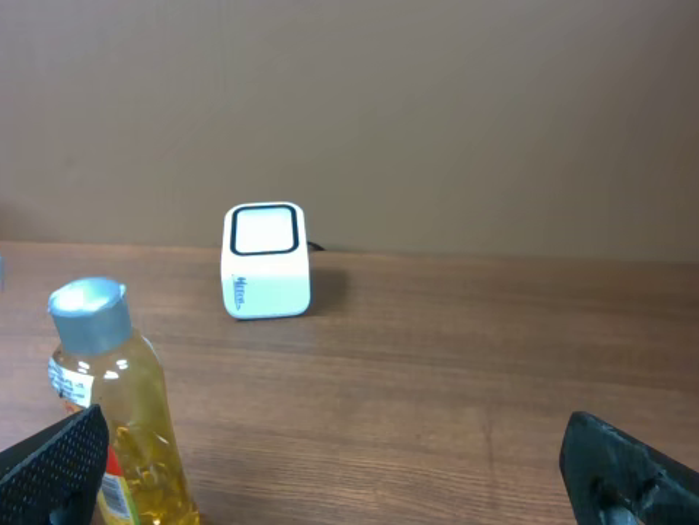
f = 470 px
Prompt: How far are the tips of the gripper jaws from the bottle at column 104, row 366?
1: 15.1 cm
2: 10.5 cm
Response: 1: 15.1 cm

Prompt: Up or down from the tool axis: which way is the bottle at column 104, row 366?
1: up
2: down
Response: 2: down

